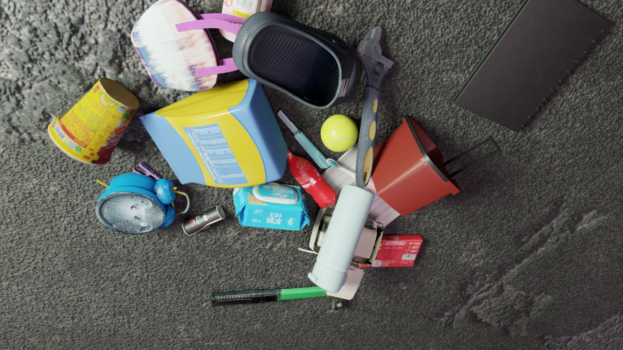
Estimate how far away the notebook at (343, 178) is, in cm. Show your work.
Opposite edges: (339, 157), (386, 226)
Actual size parallel to the image plane ≈ 17.1 cm
Size in the image = √((386 - 339)² + (226 - 157)²) = 83 px
Focal length ≈ 450 px
Depth = focal length · actual size / size in the image = 450 · 17.1 / 83 = 92.7 cm
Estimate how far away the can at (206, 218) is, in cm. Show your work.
Opposite edges: (183, 230), (224, 210)
Actual size parallel to the image plane ≈ 9.0 cm
Size in the image = √((224 - 183)² + (230 - 210)²) = 46 px
Depth = focal length · actual size / size in the image = 450 · 9.0 / 46 = 88.0 cm
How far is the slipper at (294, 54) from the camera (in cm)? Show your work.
Opposite edges: (238, 31), (352, 85)
Actual size parallel to the image plane ≈ 18.0 cm
Size in the image = √((352 - 238)² + (85 - 31)²) = 126 px
Depth = focal length · actual size / size in the image = 450 · 18.0 / 126 = 64.3 cm
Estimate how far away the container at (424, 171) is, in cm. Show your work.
Opposite edges: (413, 211), (490, 136)
Actual size parallel to the image plane ≈ 19.0 cm
Size in the image = √((490 - 413)² + (211 - 136)²) = 107 px
Depth = focal length · actual size / size in the image = 450 · 19.0 / 107 = 79.9 cm
